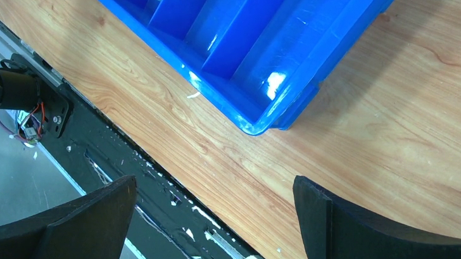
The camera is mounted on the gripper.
Estimate how far the black rail at column 168, row 204 sits to the left or right of the gripper tips. I need it in meters.
Answer:
left by 0.069
How far ahead of the fingertips, along the gripper's axis, is the black rail at column 168, row 204 in meters? Digits only.
Answer:
0.092
